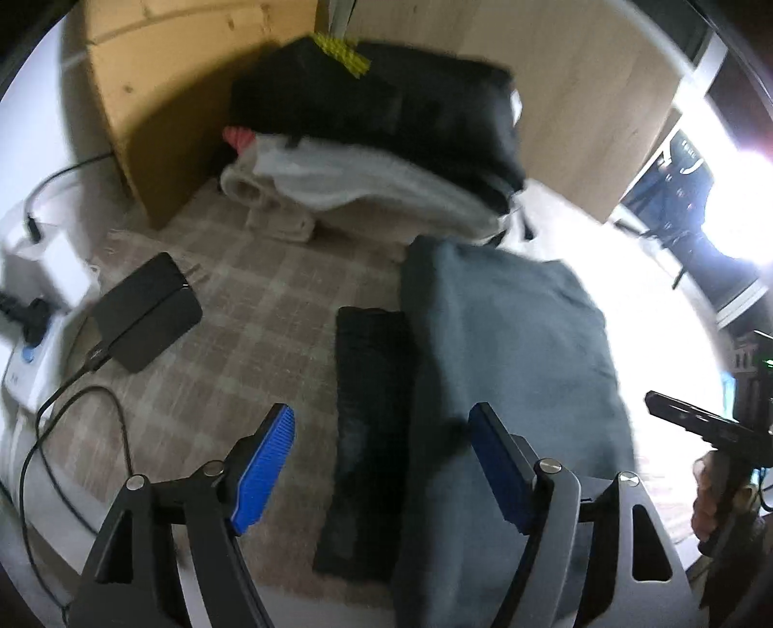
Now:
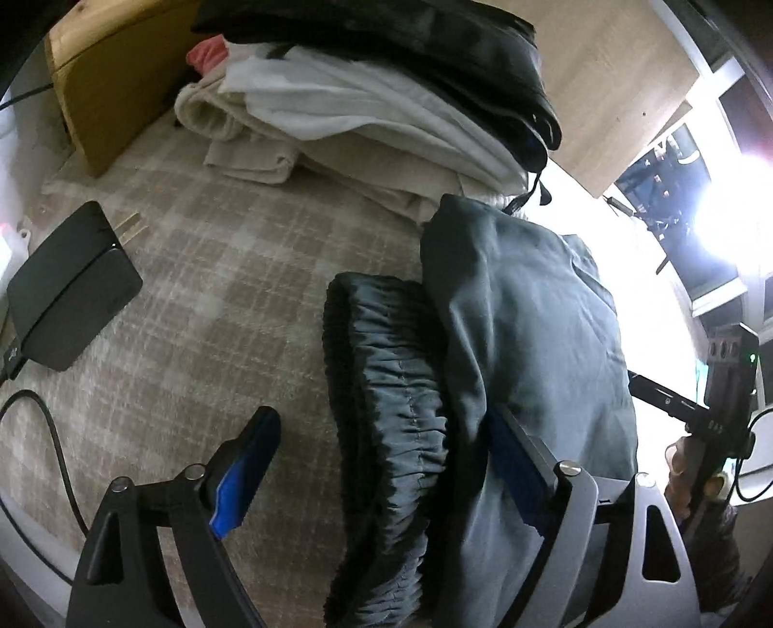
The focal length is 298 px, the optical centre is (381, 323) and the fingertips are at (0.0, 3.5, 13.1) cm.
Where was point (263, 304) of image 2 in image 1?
[292, 332]
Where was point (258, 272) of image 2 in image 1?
[289, 309]
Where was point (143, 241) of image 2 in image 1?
[202, 284]
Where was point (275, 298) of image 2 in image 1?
[302, 328]
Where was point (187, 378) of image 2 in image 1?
[235, 382]
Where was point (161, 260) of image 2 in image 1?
[217, 298]
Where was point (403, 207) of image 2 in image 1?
[401, 257]
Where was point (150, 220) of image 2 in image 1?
[207, 269]
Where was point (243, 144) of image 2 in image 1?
[275, 211]
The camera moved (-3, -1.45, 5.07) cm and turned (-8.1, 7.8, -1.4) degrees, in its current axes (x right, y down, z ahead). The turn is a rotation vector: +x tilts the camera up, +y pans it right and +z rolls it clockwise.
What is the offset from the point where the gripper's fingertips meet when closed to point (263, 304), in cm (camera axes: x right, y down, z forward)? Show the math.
Match in image 1: (292, 332)
Lens distortion: too large to triangulate
Depth by eye ≈ 15.0 cm
Right of the camera ≈ -6.3 cm
Down from the camera ≈ -1.0 cm
Offset = (right, down, depth) - fingertips = (-6.3, -1.0, 15.0) - (0.0, 3.5, 13.1) = (-6.3, -4.5, 1.9) cm
Between the fingers? no
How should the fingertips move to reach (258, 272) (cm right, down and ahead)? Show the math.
Match in image 1: (289, 309)
Lens distortion: too large to triangulate
Depth by eye ≈ 15.4 cm
Right of the camera ≈ -6.9 cm
Down from the camera ≈ -2.8 cm
Offset = (right, down, depth) - fingertips = (-6.9, -2.8, 15.4) - (0.0, 3.5, 13.1) = (-6.9, -6.3, 2.3) cm
Between the fingers? no
